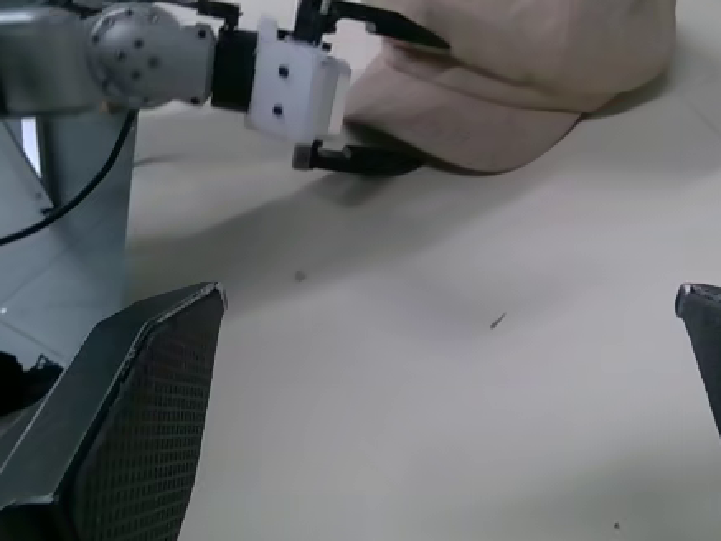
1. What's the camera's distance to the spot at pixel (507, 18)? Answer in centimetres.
39.6 centimetres.
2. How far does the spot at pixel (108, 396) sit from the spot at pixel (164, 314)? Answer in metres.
0.016 metres.
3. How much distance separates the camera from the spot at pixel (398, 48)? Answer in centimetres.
41.8 centimetres.
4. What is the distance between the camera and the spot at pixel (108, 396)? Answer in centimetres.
6.5 centimetres.
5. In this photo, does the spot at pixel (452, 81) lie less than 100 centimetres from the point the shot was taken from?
Yes.
